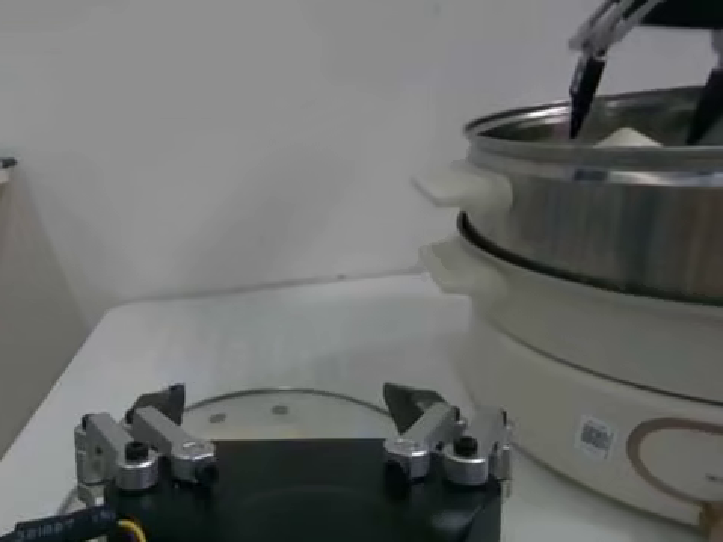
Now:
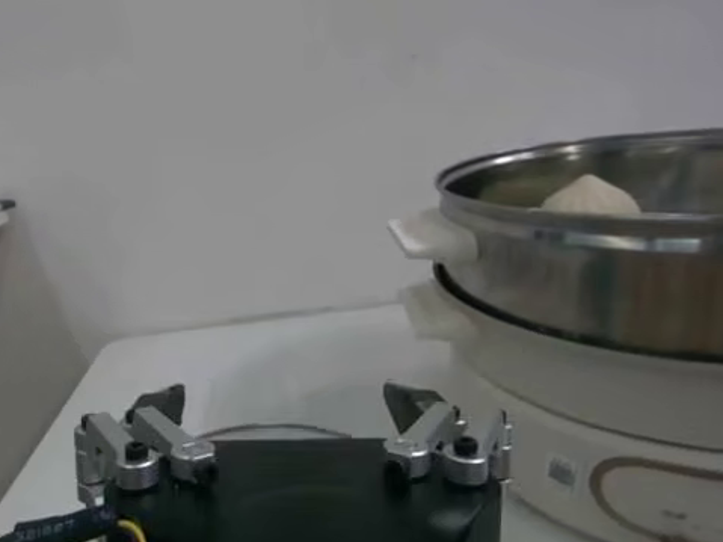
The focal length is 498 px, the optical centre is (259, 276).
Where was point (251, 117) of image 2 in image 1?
[263, 72]
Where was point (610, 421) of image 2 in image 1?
[652, 380]
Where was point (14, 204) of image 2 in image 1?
[15, 162]
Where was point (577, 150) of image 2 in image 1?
[614, 104]
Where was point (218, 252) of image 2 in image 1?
[225, 216]
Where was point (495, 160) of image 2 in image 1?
[528, 114]
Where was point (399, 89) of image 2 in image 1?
[419, 46]
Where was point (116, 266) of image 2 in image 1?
[120, 229]
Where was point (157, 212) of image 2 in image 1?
[163, 172]
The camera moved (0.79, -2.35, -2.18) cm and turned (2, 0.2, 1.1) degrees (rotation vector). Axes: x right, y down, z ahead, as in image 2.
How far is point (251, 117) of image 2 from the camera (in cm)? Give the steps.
In image 1: (263, 72)
Lens distortion: small
Without the rotation = (263, 72) rotated by (-2, -0.2, -1.1) degrees = (258, 92)
Shift in y = 92 - 117 = -25 px
Pixels from centre = 92 - 276 = -184 px
Depth = (focal length · move down - pixels from centre · move ahead) / shift = (498 · (-2.35) - (-184) · (-2.18)) / (-25) = (-1170.3 - 401.12) / (-25) = -1571.42 / (-25) = 62.9 cm
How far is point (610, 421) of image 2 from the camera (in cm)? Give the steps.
In image 1: (652, 380)
Lens distortion: small
Without the rotation = (652, 380) rotated by (-2, -0.2, -1.1) degrees = (654, 390)
Shift in x = 654 - 610 = 44 px
Pixels from centre = 654 - 259 = 395 px
Depth = (focal length · move right - pixels from centre · move ahead) / shift = (498 · 0.79 - 395 · (-2.18)) / 44 = (393.42 - (-861.1)) / 44 = 1254.52 / 44 = 28.5 cm
